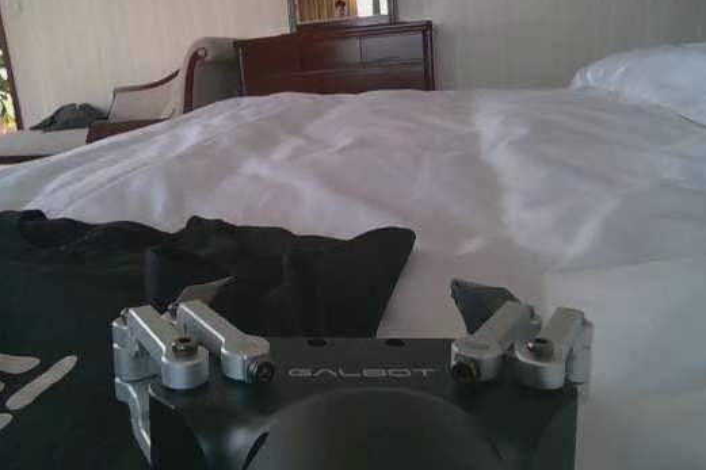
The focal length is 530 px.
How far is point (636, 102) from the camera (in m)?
0.93
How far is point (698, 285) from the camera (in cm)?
25.5
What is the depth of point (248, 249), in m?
0.37
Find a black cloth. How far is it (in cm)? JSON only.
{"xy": [75, 115], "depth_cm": 372.8}
